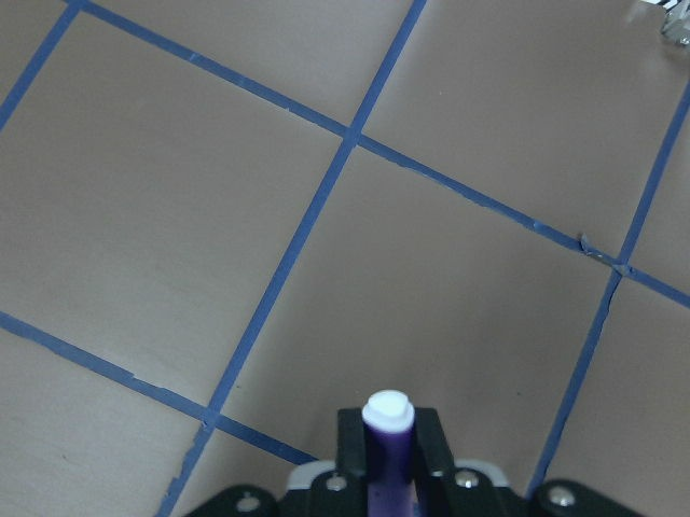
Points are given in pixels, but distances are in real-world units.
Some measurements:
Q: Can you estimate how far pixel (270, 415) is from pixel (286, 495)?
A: 10.6 in
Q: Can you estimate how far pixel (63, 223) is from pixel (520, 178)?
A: 14.1 in
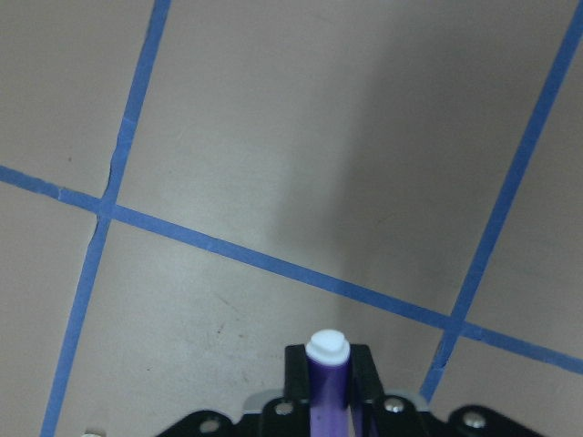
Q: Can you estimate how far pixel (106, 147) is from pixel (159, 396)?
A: 6.9 in
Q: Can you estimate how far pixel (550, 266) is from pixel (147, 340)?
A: 10.8 in
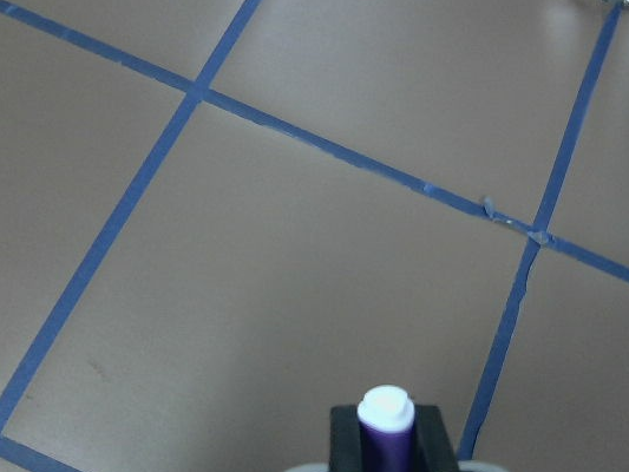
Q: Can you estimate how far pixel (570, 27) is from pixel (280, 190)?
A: 10.2 in
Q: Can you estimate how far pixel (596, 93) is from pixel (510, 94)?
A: 2.6 in
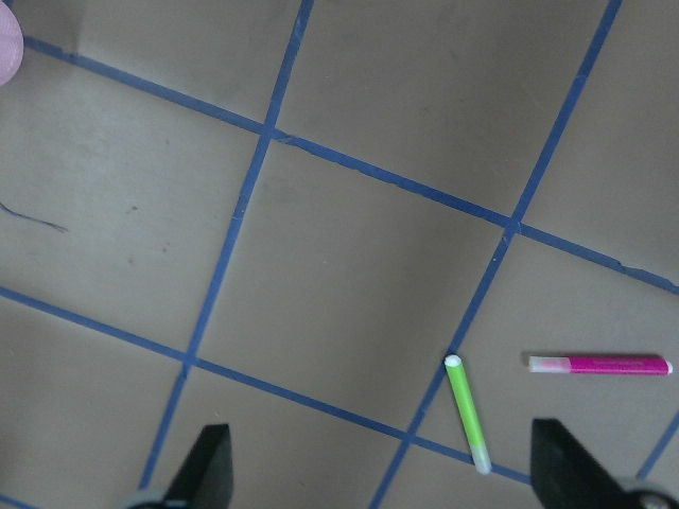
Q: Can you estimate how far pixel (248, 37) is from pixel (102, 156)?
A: 6.8 in
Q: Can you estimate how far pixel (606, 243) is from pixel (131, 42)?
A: 18.1 in
